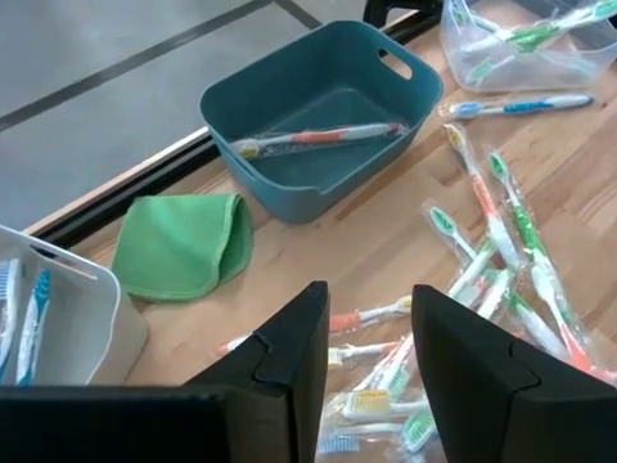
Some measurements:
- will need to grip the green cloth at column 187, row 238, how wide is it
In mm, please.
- 113 millimetres
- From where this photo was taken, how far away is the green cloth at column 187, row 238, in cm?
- 36.1 centimetres
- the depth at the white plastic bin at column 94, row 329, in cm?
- 32.8 centimetres
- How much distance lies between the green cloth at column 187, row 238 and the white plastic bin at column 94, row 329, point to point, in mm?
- 101 millimetres
